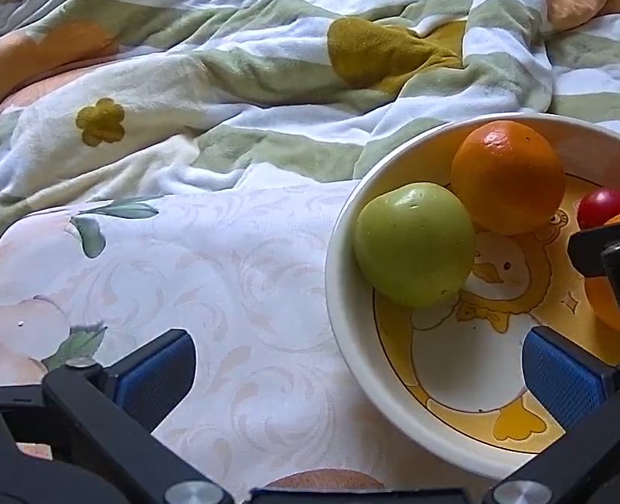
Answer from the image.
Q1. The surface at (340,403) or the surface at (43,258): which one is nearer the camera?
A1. The surface at (340,403), I think.

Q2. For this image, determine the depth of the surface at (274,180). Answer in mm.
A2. Depth: 558 mm.

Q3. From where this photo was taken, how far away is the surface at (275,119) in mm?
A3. I'd estimate 644 mm.

